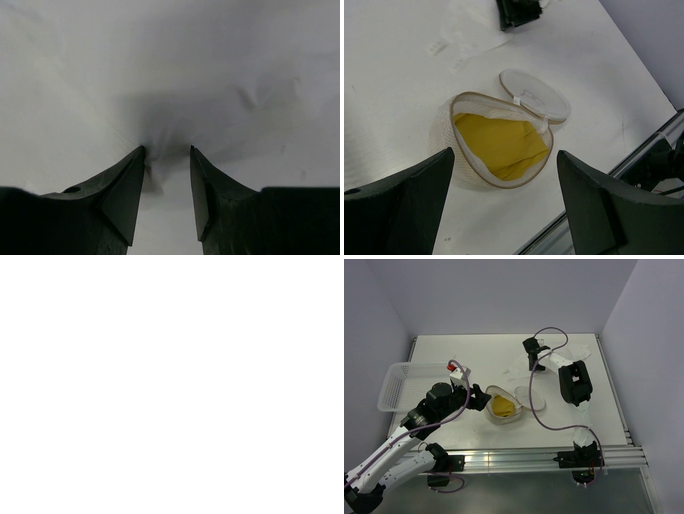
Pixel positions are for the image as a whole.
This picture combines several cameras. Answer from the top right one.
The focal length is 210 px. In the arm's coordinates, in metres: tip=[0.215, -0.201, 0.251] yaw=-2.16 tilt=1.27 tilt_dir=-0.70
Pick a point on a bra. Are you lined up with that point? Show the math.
Bra: at (498, 143)
Spot straight below the gripper: (474, 176)
Offset right in the picture ≈ 0.038 m
Offset up in the picture ≈ 0.058 m
Picture right, in the arm's axes = (cos(yaw), sin(yaw)) = (cos(-2.16), sin(-2.16)) = (-0.556, -0.831)
Picture up, in the arm's axes = (-sin(yaw), cos(yaw)) = (0.831, -0.556)
Move = offset right × picture right + offset up × picture up = 0.038 × (-0.556, -0.831) + 0.058 × (0.831, -0.556) = (0.027, -0.064) m
Goal = tip + move = (0.215, -0.201) + (0.027, -0.064) = (0.242, -0.265) m
Distance to move = √(0.027² + (-0.064)²) = 0.069 m
Lined up (within 0.02 m)? 0.069 ≥ 0.02, so no
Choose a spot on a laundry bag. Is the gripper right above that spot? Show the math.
Laundry bag: at (442, 132)
Spot straight below the gripper: (474, 176)
Offset right in the picture ≈ -0.045 m
Offset up in the picture ≈ 0.053 m
Picture right, in the arm's axes = (cos(yaw), sin(yaw)) = (cos(-2.16), sin(-2.16)) = (-0.556, -0.831)
Picture up, in the arm's axes = (-sin(yaw), cos(yaw)) = (0.831, -0.556)
Move = offset right × picture right + offset up × picture up = -0.045 × (-0.556, -0.831) + 0.053 × (0.831, -0.556) = (0.069, 0.008) m
Goal = tip + move = (0.215, -0.201) + (0.069, 0.008) = (0.284, -0.193) m
Distance to move = √(0.069² + 0.008²) = 0.069 m
Lined up (within 0.02 m)? 0.069 ≥ 0.02, so no
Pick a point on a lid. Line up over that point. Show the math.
Lid: at (535, 95)
Spot straight below the gripper: (474, 176)
Offset right in the picture ≈ 0.128 m
Offset up in the picture ≈ 0.189 m
Picture right, in the arm's axes = (cos(yaw), sin(yaw)) = (cos(-2.16), sin(-2.16)) = (-0.556, -0.831)
Picture up, in the arm's axes = (-sin(yaw), cos(yaw)) = (0.831, -0.556)
Move = offset right × picture right + offset up × picture up = 0.128 × (-0.556, -0.831) + 0.189 × (0.831, -0.556) = (0.086, -0.211) m
Goal = tip + move = (0.215, -0.201) + (0.086, -0.211) = (0.301, -0.412) m
Distance to move = √(0.086² + (-0.211)²) = 0.228 m
Lined up before the move (within 0.02 m)? 0.228 ≥ 0.02, so no
